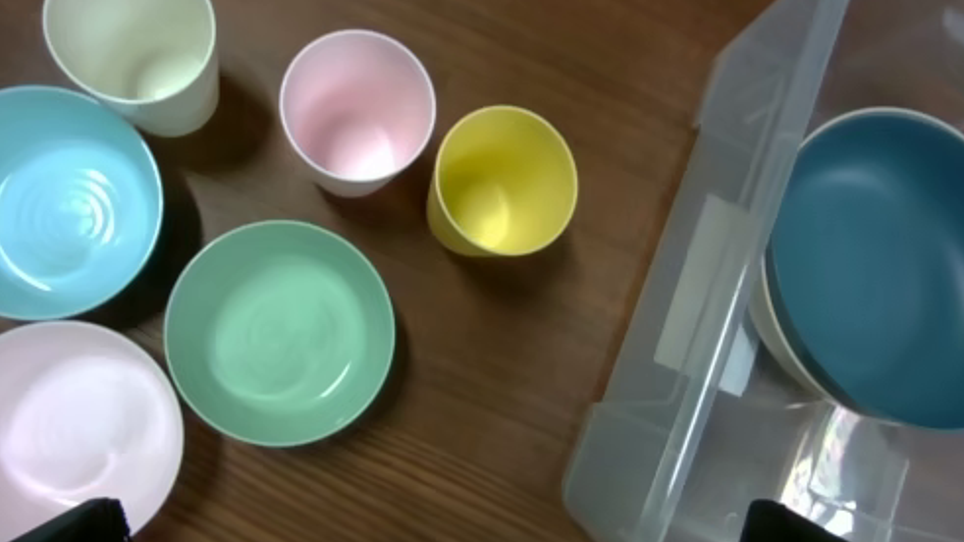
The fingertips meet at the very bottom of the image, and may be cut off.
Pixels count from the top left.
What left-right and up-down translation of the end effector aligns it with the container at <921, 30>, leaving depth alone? right 28.9 cm / up 5.5 cm
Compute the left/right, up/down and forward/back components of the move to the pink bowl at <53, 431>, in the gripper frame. left 21.2 cm / down 14.5 cm / forward 21.4 cm
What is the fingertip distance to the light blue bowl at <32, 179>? 36.3 cm
